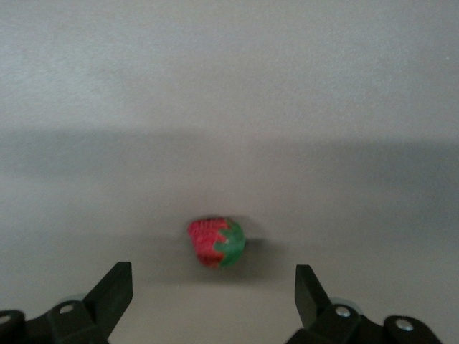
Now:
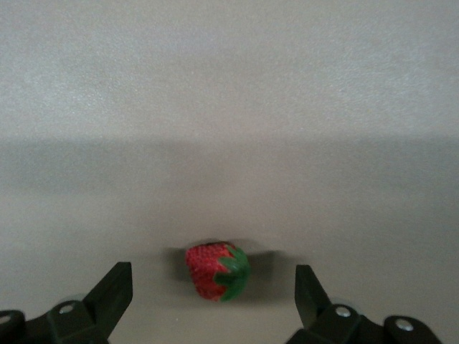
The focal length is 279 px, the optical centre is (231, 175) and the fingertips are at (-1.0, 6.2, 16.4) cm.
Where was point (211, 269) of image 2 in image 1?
[211, 238]
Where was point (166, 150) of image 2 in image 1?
[174, 140]
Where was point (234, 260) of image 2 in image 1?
[232, 232]
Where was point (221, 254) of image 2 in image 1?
[220, 226]
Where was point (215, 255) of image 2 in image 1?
[215, 228]
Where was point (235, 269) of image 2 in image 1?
[232, 239]
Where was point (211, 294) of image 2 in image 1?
[210, 261]
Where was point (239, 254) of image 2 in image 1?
[236, 227]
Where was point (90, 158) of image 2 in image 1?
[101, 145]
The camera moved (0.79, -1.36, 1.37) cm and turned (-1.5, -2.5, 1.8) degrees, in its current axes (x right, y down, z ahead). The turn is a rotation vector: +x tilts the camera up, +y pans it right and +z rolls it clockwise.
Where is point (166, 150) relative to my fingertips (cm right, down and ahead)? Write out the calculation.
In image 1: (174, 140)
Lens distortion: small
Corrected for the turn = (174, 140) rotated by (1.5, 2.5, -1.8) degrees = (185, 134)
Parallax in x = 185 − 166 = 19 px
Pixels from centre = 185 − 231 = -46 px
Depth = (focal length × move right − pixels from centre × move ahead) / parallax = (279 × 0.79 − (-46) × 1.37) / 19 = (220.41 − (-63.02)) / 19 = 283.43 / 19 = 14.9 cm
Right of the camera = (x − centre x) × depth / focal length = (166 − 231) × 14.9 / 279 = -3.5 cm
Down from the camera = (y − centre y) × depth / focal length = (150 − 175) × 14.9 / 279 = -1.3 cm
From the fingertips = (right, down, depth) − fingertips = (-3.5, -1.3, 14.9) − (-1.0, 6.2, 16.4) = (-2.5, -7.5, -1.5) cm
Would closing now pinch that exact spot? no
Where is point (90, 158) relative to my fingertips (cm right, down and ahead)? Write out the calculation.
In image 1: (101, 145)
Lens distortion: small
Corrected for the turn = (101, 145) rotated by (1.5, 2.5, -1.8) degrees = (114, 142)
Parallax in x = 114 − 90 = 24 px
Pixels from centre = 114 − 231 = -117 px
Depth = (focal length × move right − pixels from centre × move ahead) / parallax = (279 × 0.79 − (-117) × 1.37) / 24 = (220.41 − (-160.29)) / 24 = 380.7 / 24 = 15.9 cm
Right of the camera = (x − centre x) × depth / focal length = (90 − 231) × 15.9 / 279 = -8.0 cm
Down from the camera = (y − centre y) × depth / focal length = (158 − 175) × 15.9 / 279 = -1.0 cm
From the fingertips = (right, down, depth) − fingertips = (-8.0, -1.0, 15.9) − (-1.0, 6.2, 16.4) = (-7.0, -7.2, -0.5) cm
Would closing now pinch that exact spot? no
